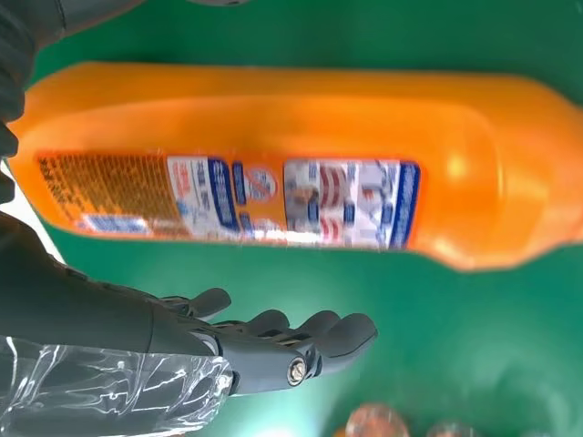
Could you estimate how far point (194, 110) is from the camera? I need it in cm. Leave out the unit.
16.4

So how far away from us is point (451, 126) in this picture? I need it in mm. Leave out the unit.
159

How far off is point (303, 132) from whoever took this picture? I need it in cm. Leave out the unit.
16.1

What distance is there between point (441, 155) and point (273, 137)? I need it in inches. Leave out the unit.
2.7

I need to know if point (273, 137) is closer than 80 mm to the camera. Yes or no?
no

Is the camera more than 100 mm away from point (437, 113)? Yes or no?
yes

